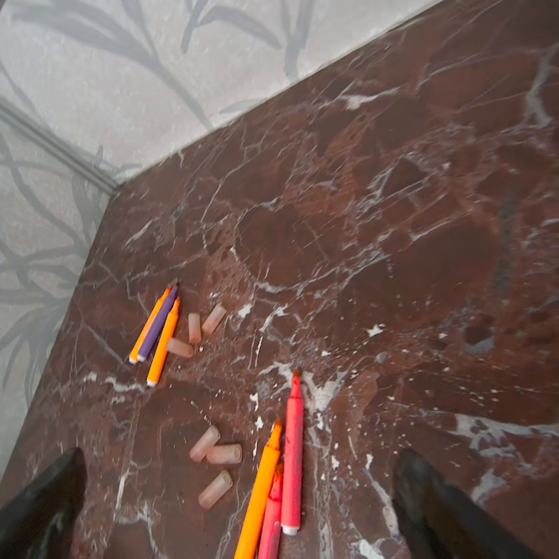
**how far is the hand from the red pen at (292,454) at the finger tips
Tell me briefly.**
I estimate 20.7 centimetres.

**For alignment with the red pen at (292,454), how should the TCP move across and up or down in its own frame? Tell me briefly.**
The gripper should go 5.2 centimetres right and 16.1 centimetres down.

